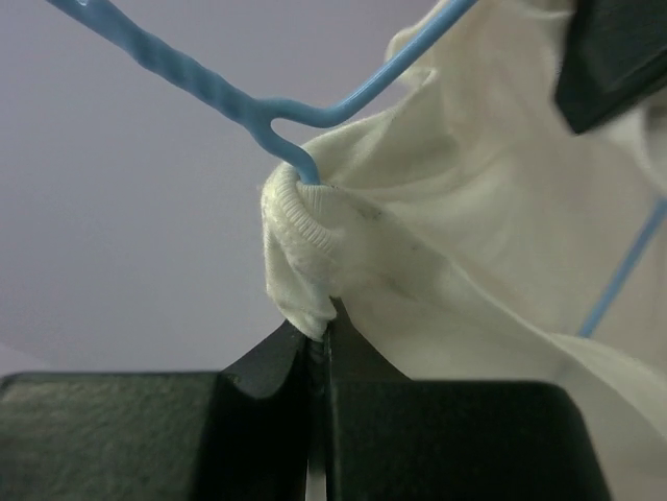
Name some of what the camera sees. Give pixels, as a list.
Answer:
- thin twisted-wire hanger (214,92)

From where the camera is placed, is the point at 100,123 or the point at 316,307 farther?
the point at 100,123

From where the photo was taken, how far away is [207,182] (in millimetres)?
552

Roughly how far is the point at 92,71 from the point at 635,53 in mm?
548

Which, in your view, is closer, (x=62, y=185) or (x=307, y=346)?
(x=307, y=346)

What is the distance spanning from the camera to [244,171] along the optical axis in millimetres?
554

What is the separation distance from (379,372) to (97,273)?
0.624 meters

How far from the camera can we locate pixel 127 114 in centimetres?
49.6

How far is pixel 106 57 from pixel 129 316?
14.55 inches

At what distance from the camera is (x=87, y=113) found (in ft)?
1.602

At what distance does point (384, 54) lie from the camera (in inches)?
20.12

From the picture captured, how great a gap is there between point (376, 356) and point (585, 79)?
0.282 feet

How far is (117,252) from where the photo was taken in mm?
578

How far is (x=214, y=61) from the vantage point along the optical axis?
48.3 cm

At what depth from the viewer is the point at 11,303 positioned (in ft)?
1.926

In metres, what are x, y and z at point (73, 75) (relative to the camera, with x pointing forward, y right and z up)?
(0.469, -0.312, 0.208)

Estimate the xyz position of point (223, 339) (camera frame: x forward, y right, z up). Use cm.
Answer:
(68.3, -19.6, -14.5)
